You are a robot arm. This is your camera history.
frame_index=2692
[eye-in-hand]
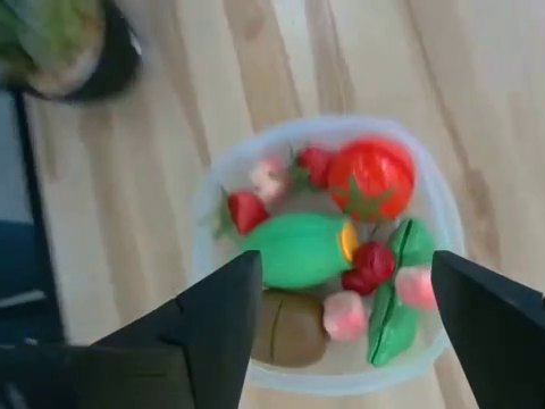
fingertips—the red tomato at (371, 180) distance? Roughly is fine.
0.11 metres
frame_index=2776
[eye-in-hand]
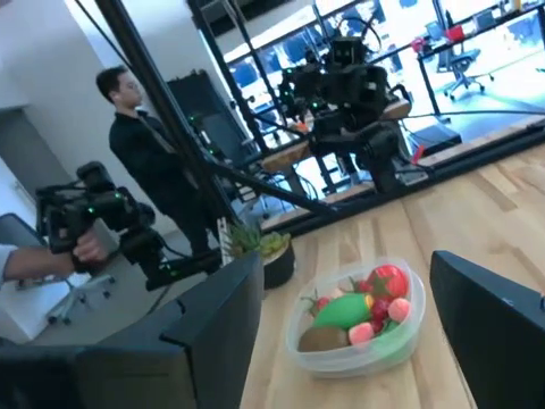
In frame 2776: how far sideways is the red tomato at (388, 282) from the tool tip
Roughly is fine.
Right 0.07 metres
